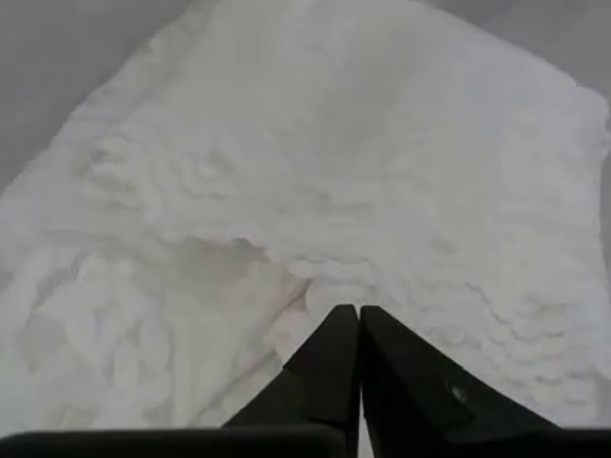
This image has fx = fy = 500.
**I'd like the distance from the camera to the spot at (310, 153). Use inches. Use a full sentence.**
The distance between the lens and the spot at (310, 153) is 10.2 inches.

**So how far away from us is the spot at (439, 231) in this picture, in inches? Use a full sentence.**
The z-distance from the camera to the spot at (439, 231) is 9.8 inches.

**Taking depth into account, what's the distance between the spot at (330, 272) and the spot at (310, 153), in inches? Use a full sentence.**
The straight-line distance between the spot at (330, 272) and the spot at (310, 153) is 2.7 inches.

**What's the camera depth reading for the spot at (465, 63), in inches? Use a full sentence.**
The photo places the spot at (465, 63) at a depth of 12.3 inches.

